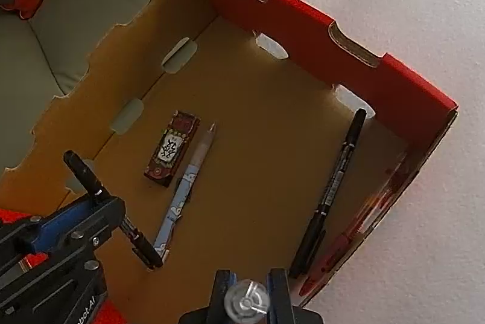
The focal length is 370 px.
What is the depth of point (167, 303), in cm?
29.1
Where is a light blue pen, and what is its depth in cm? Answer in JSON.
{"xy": [199, 155], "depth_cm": 30.2}
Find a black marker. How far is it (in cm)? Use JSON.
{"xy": [313, 236], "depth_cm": 26.2}
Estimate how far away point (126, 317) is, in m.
0.299
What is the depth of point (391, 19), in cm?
29.3
